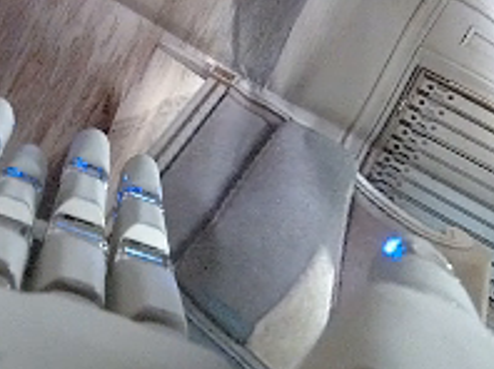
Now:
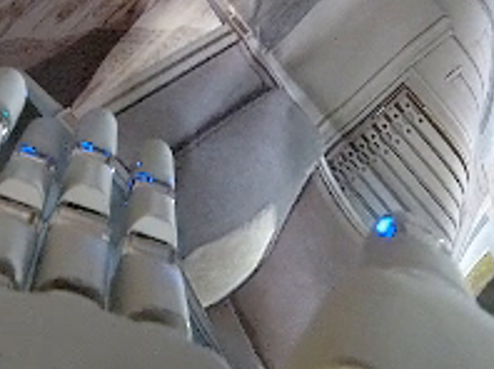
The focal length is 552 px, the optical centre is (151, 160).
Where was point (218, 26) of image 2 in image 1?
[202, 84]
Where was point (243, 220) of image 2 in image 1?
[296, 275]
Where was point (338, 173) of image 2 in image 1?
[380, 184]
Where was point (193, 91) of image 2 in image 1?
[198, 161]
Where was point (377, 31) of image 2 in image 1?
[370, 22]
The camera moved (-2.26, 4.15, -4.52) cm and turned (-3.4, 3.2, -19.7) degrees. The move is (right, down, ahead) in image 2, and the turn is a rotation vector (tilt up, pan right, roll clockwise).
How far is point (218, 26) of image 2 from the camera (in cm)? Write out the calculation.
In image 1: (202, 84)
Lens distortion: small, but non-square pixels can throw off triangulation
Depth by eye ≈ 51.2 cm
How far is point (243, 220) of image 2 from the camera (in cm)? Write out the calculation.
In image 1: (296, 275)
Lens distortion: small, but non-square pixels can throw off triangulation
Depth by eye ≈ 52.3 cm
